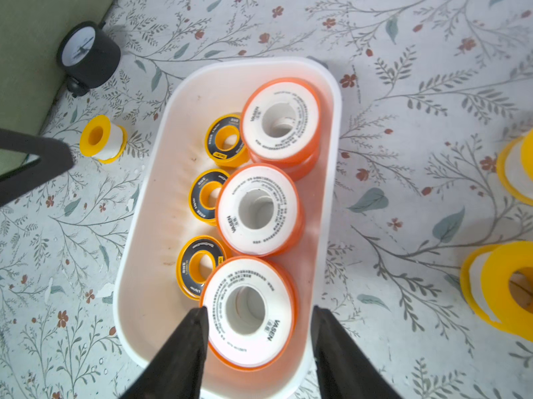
Q: With depth measured from the camera, does `depth(the orange sealing tape spool at (264, 294)) > depth(the small yellow spool at (104, 136))` hold?
A: no
Q: A helper must lay a rope straight from the camera to one object. Which requires the shortest rope, the orange sealing tape spool at (264, 294) or the small yellow spool at (104, 136)?
A: the orange sealing tape spool
Q: If a horizontal line sweeps up the photo from its bottom edge, which would it touch first, the small yellow spool at (104, 136) or the orange sealing tape spool at (264, 294)?
A: the orange sealing tape spool
Q: In the camera image, which one lacks the other on its right side: the small yellow spool at (104, 136) or the orange sealing tape spool at (264, 294)?
A: the orange sealing tape spool
Q: A person faces the camera. To push the small yellow spool at (104, 136) toward the orange sealing tape spool at (264, 294), which way should they slide it, their left or right?
A: left
